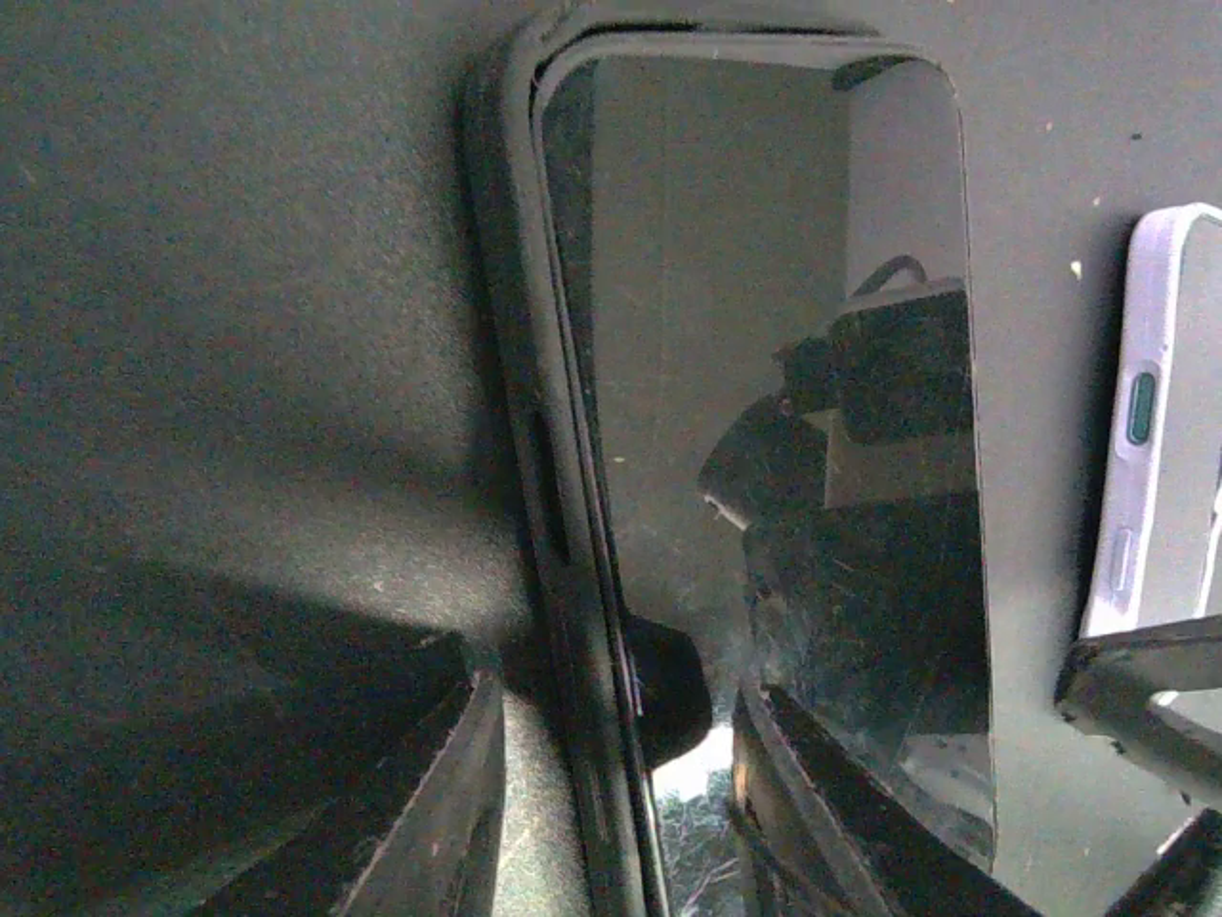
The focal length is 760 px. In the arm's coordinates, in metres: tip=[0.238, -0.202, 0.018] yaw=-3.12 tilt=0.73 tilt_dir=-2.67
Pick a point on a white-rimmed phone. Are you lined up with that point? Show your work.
White-rimmed phone: pixel (1159, 526)
Going straight down, the gripper lands at: (617, 724)
Gap right in the image ≈ 0.195 m
Gap up in the image ≈ -0.002 m
Image right, in the arm's axes = (cos(yaw), sin(yaw)) = (cos(-3.12), sin(-3.12)) = (-1.000, -0.022)
Image up, in the arm's axes = (-sin(yaw), cos(yaw)) = (0.022, -1.000)
Move = gap right × image right + gap up × image up = 0.195 × (-1.000, -0.022) + (-0.002) × (0.022, -1.000) = (-0.195, -0.002) m
Goal = tip + move = (0.238, -0.202) + (-0.195, -0.002) = (0.043, -0.204) m
Distance to move = √((-0.195)² + (-0.002)²) = 0.195 m
Lined up (within 0.02 m)? 0.195 ≥ 0.02, so no
